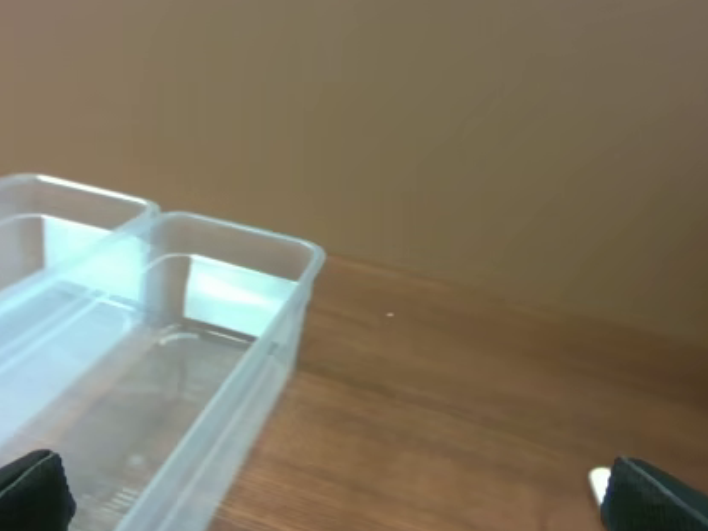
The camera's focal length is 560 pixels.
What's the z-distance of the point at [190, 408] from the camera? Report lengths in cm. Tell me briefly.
Relative to the camera, the point at [190, 408] sits at a depth of 36.7 cm.
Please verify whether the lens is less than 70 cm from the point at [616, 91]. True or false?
True.
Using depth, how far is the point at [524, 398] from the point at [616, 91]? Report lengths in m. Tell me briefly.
A string stretched from the point at [524, 398] to the point at [616, 91] would measure 0.294 m.
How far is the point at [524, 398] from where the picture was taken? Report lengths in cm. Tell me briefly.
The point at [524, 398] is at a depth of 45.0 cm.
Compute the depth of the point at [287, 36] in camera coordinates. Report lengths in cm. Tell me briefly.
The depth of the point at [287, 36] is 56.1 cm.
